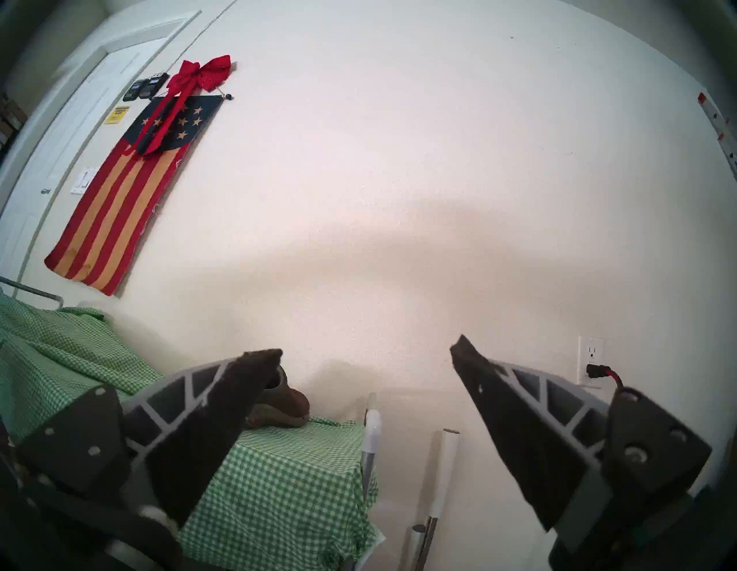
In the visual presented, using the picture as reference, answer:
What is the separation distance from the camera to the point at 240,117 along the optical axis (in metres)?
0.806

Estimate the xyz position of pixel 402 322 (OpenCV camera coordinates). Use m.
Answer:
(0.081, 0.090, 0.591)

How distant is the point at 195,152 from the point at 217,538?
915 millimetres

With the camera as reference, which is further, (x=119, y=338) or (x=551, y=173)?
(x=551, y=173)

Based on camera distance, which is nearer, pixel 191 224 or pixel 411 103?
pixel 191 224

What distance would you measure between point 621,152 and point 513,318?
27.55 inches

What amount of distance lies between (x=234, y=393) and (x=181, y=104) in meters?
1.133

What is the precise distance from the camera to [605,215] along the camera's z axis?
65.4 cm

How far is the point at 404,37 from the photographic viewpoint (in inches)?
35.74

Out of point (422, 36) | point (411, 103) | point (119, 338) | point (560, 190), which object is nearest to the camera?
point (119, 338)

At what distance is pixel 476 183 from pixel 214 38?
1.268m

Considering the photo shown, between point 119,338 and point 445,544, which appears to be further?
point 119,338

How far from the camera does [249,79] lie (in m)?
0.867

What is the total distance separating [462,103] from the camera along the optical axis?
785mm

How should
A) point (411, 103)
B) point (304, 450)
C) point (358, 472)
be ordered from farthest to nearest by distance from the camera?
point (411, 103) > point (304, 450) > point (358, 472)

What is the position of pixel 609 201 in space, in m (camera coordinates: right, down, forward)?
(0.672, -0.216, 0.666)

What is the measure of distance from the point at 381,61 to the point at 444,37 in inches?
11.56

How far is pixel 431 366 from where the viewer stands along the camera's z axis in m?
0.560

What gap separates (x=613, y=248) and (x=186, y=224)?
1.101 metres

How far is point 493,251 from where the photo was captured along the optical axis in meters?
0.634

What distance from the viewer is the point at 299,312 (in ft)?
1.990

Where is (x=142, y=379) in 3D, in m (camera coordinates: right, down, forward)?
(-0.408, 0.184, 0.456)

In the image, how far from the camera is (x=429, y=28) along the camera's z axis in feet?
3.049
